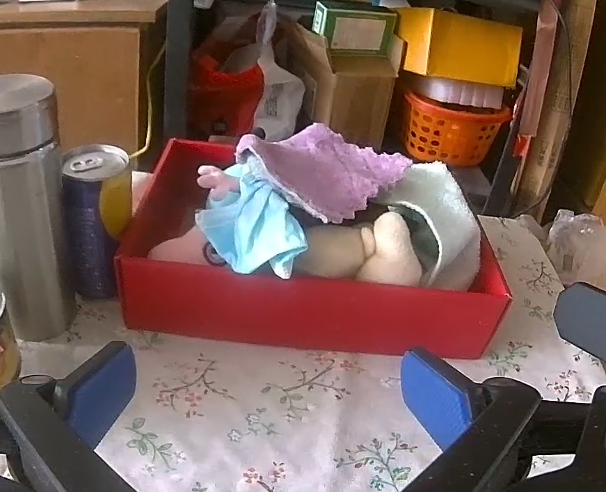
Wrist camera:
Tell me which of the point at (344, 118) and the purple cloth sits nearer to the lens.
the purple cloth
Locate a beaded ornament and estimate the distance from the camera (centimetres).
I'd need a view that shows the beaded ornament, and this one doesn't.
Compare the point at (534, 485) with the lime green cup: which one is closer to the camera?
I don't see the lime green cup anywhere in the frame.
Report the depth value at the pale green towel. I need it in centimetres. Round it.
39cm
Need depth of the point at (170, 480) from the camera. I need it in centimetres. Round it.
28cm
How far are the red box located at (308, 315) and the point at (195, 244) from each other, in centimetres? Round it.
9cm
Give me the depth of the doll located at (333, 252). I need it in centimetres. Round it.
35cm
